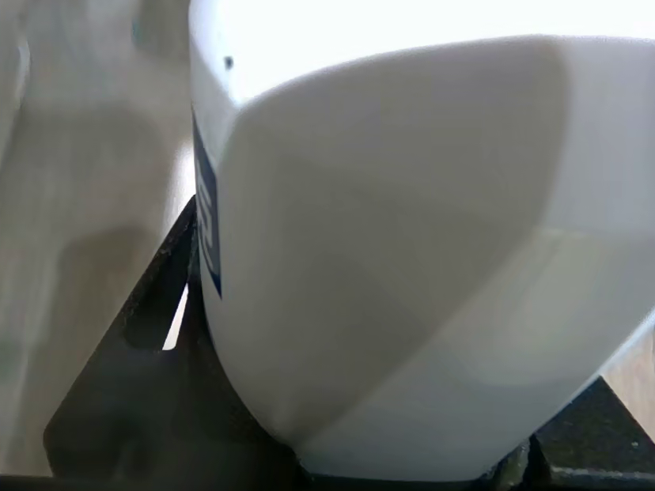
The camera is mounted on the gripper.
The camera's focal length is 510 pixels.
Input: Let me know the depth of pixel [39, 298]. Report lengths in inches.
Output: Maybe 10.1 inches.
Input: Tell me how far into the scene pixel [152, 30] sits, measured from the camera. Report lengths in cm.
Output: Its depth is about 34.9 centimeters.
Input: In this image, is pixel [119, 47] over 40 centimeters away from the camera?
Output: No.
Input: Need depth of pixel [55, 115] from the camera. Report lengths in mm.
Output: The camera is 302 millimeters from pixel [55, 115].
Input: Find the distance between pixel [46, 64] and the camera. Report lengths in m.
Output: 0.315 meters or so.
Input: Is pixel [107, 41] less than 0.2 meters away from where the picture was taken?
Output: No.
